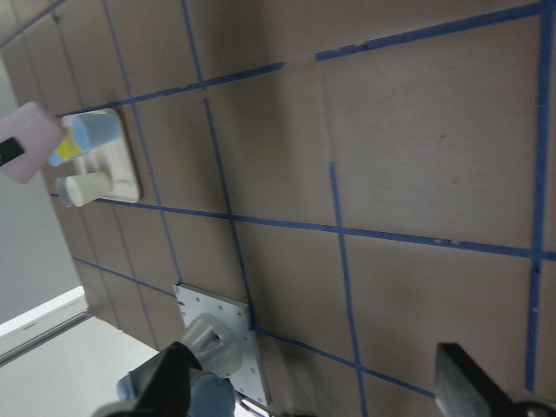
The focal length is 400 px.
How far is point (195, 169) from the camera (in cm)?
76.9
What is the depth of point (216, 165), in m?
0.72
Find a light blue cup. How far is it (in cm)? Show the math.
Position in the image: (93, 129)
Endpoints: (72, 134), (119, 125)
Apparent span = sqrt((119 - 72)^2 + (134 - 125)^2) = 48 px
Actual span ≈ 9.9 cm
Distance from the camera = focal length * actual span / apparent span = 400 * 9.9 / 48 = 82.5 cm
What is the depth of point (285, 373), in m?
0.81
